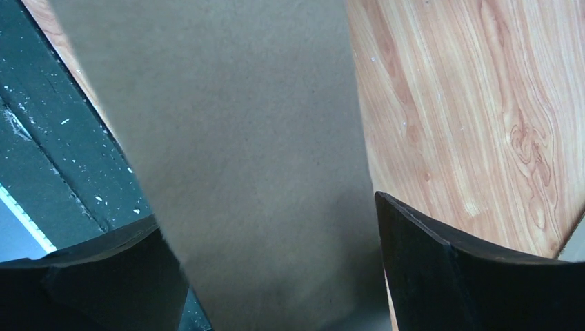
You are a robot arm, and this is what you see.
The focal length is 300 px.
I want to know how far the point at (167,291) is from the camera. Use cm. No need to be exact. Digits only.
10
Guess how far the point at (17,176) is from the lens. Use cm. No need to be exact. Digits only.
28
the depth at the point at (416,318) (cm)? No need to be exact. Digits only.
10
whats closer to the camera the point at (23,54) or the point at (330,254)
point at (330,254)
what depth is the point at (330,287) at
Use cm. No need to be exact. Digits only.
12
